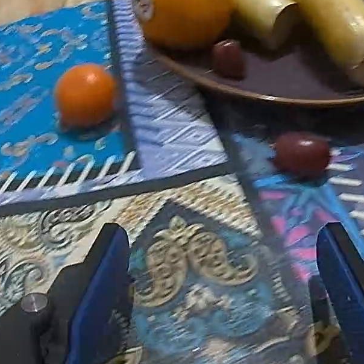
Tell me the width of the dark red grape @ <302, 154> in the real world.
1) 1.4 centimeters
2) 4.7 centimeters
3) 2.6 centimeters
3)
From where this photo was taken, how far away is the dark red grape @ <302, 154>?
1) 16.0 centimeters
2) 9.8 centimeters
1)
